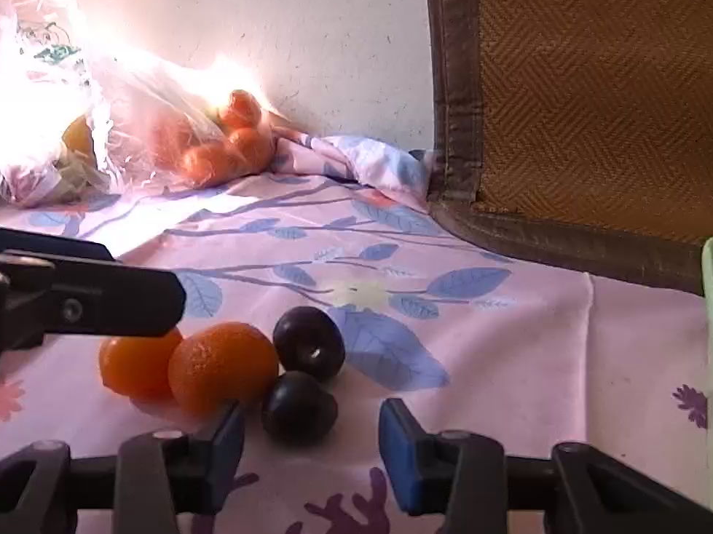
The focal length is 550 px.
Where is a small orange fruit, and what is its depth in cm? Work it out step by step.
Position in the image: (254, 146)
Edge pixels: (244, 128), (264, 170)
Span in pixels = sqrt((264 - 244)**2 + (170 - 128)**2) = 47 px
Actual span ~ 3.7 cm
Distance = focal length * actual span / span in pixels = 550 * 3.7 / 47 = 43.3 cm
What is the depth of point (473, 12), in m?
0.324
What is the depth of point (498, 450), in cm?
8.7
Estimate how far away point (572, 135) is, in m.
0.332
